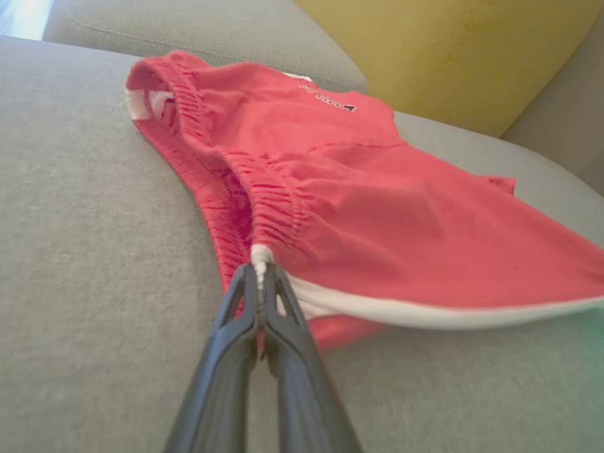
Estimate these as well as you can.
90 mm: is the point at (121, 157) farther than that from the camera? -> Yep.
what depth is the point at (406, 375) at
Use millimetres. Roughly is fine. Answer in a sentence. -> Along the camera's viewing axis, the point at (406, 375) is 167 mm out.
The point at (369, 228) is how far from the camera? Use millimetres. Roughly is fine. Answer in a sentence. -> The estimated depth of the point at (369, 228) from the camera is 186 mm.
Need depth of the point at (553, 171) from the camera. Use millimetres. Roughly is fine. Tell me briefly. -> The point at (553, 171) sits 552 mm from the camera.
Distance of the point at (539, 111) from camera < 430 mm? -> Nope.
Between the point at (465, 376) and the point at (294, 55), what's closest to the camera? Answer in a sentence. -> Weighing the point at (465, 376) against the point at (294, 55) for camera distance, the nearer is the point at (465, 376).
